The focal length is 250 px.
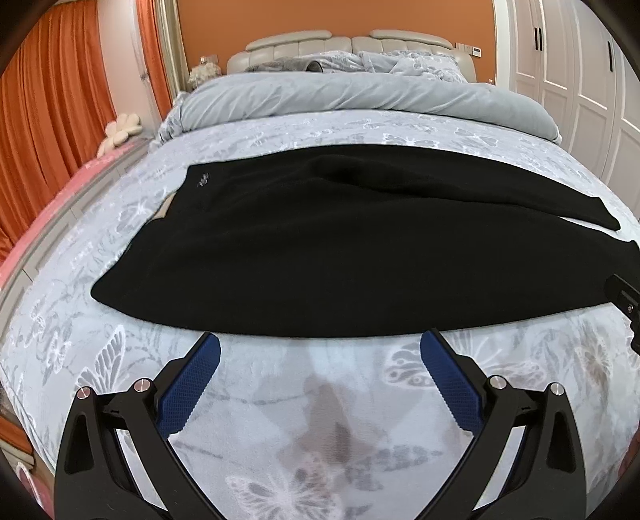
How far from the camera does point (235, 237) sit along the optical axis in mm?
250

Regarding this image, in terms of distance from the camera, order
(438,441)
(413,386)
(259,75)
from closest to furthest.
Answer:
(438,441)
(413,386)
(259,75)

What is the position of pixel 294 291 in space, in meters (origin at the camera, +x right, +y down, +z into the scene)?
(-0.020, 0.026, 0.201)

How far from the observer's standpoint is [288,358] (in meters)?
0.169

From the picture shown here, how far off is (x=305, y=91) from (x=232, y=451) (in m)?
0.981

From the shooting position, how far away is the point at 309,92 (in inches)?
29.62

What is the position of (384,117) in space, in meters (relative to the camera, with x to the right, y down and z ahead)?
(0.201, -0.431, 0.638)

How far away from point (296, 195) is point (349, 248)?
0.325 feet

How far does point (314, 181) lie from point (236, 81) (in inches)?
37.97

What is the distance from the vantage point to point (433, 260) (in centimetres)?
20.5

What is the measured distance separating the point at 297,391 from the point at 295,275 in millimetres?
98

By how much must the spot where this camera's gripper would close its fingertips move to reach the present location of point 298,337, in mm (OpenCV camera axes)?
(-15, 23, 48)

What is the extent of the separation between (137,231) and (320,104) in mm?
751

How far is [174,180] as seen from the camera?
17.78 inches

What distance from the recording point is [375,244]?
0.224 m

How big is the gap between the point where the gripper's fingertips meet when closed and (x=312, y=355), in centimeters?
5.1

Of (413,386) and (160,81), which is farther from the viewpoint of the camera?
(160,81)

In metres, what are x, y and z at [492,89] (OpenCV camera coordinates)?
(0.695, -0.685, 0.614)

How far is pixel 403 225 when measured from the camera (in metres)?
0.236

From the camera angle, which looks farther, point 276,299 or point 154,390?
point 276,299

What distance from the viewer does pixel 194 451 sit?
11.5 cm

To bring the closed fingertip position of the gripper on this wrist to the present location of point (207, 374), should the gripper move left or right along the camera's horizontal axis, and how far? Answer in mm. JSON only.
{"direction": "left", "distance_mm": 49}

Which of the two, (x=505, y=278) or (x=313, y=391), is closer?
(x=313, y=391)

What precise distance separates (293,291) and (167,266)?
151 millimetres

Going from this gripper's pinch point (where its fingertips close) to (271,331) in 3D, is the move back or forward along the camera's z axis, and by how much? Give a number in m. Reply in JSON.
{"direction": "forward", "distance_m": 0.050}

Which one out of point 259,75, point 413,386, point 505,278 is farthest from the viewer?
point 259,75

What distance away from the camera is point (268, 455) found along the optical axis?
11.7 cm
